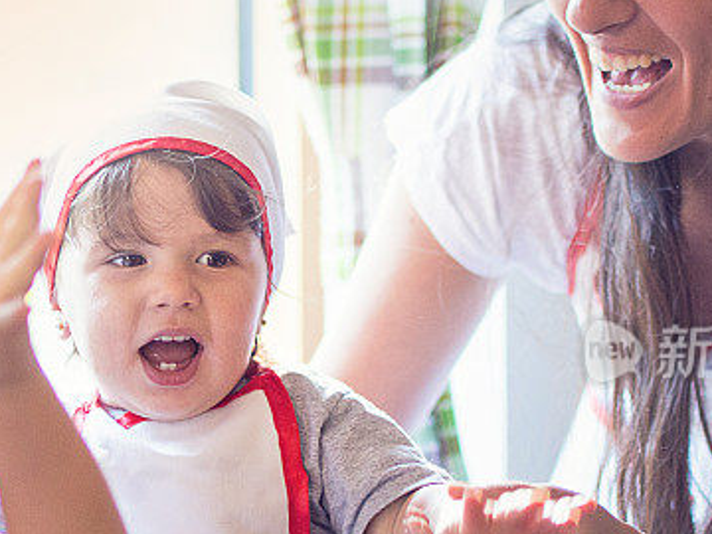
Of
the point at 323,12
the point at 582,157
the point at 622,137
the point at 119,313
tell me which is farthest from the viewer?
the point at 323,12

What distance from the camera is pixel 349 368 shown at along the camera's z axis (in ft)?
4.01

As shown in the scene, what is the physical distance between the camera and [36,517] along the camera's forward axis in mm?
580

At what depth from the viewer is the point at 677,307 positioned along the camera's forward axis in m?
1.19

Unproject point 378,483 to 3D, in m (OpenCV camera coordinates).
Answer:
(0.01, 0.14, 0.88)

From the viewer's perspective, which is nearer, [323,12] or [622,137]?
[622,137]

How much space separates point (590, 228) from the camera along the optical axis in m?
1.27

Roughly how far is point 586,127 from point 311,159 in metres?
1.00

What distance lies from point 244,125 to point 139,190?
0.10m

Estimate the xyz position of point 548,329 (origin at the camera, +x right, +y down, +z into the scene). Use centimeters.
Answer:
(30, 10, 220)

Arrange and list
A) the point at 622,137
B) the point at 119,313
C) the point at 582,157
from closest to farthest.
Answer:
1. the point at 119,313
2. the point at 622,137
3. the point at 582,157

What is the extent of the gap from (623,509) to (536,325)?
3.31 feet

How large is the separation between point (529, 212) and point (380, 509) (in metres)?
0.49

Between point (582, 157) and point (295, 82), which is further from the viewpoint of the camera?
point (295, 82)

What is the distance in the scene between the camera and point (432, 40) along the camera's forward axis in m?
2.05

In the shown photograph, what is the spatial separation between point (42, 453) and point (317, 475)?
36 centimetres

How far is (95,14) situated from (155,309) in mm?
1380

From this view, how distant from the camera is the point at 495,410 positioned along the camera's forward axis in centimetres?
222

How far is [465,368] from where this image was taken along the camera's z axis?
7.42 ft

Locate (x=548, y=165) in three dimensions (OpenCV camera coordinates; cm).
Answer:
(17, -9, 130)

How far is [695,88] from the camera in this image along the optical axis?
3.54 feet

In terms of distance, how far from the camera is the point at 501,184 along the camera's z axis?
129cm
